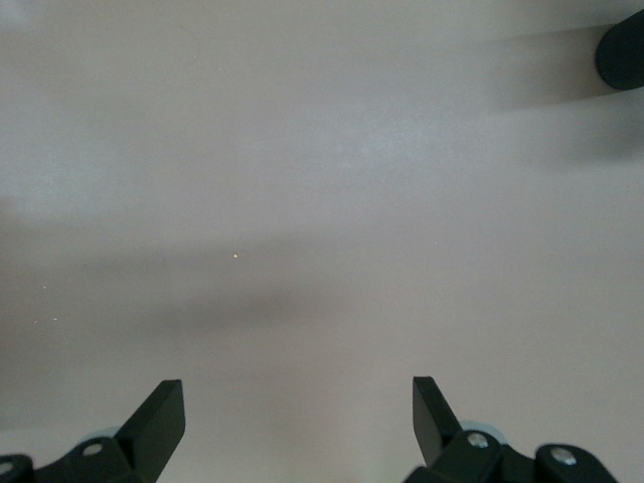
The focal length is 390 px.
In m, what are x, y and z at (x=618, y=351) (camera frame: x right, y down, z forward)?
(0.471, 0.174, 0.618)

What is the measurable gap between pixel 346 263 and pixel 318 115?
225 mm

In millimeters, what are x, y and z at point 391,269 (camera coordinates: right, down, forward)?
(104, 40, 604)

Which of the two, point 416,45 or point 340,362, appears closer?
point 416,45

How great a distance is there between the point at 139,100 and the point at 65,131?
0.405ft

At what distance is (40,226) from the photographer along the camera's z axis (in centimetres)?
60.2

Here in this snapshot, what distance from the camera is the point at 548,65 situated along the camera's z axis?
0.552 meters

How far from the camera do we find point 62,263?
61.1cm

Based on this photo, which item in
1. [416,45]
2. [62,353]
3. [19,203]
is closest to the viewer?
[416,45]

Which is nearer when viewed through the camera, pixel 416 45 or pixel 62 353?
pixel 416 45

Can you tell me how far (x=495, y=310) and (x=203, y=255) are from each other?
466 mm

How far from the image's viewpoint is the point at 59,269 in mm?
613

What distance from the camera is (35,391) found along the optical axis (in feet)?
2.120

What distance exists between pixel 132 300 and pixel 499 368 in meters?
0.601

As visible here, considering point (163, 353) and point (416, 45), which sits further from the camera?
point (163, 353)

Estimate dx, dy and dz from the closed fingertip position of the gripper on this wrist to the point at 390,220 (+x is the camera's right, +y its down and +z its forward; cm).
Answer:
(11.1, -9.3, 42.9)

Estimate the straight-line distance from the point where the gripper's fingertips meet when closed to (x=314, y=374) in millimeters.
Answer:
495

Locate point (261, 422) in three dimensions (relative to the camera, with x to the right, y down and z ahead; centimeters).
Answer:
(-10.6, 30.0, 64.9)

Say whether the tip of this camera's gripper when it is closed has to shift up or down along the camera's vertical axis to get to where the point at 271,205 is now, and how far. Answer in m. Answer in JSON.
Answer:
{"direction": "up", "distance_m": 0.116}

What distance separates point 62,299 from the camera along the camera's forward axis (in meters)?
0.620

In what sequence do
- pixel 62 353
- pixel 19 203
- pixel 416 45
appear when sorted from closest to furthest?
pixel 416 45
pixel 19 203
pixel 62 353

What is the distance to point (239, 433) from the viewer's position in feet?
2.142

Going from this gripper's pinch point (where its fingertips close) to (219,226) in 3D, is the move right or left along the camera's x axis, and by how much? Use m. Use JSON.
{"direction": "left", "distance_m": 0.150}

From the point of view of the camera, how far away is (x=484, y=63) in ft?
1.817

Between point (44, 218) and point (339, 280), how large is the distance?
469 millimetres

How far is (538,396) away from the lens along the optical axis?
2.076 ft

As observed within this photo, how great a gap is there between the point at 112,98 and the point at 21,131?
0.490 ft
